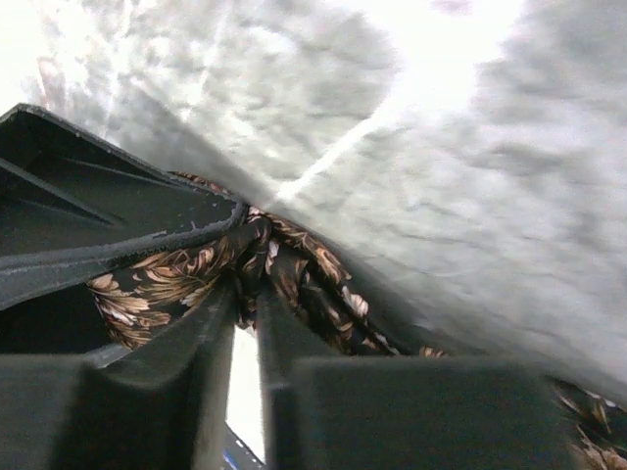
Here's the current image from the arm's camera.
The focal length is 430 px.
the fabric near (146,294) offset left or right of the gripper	0.03 metres left
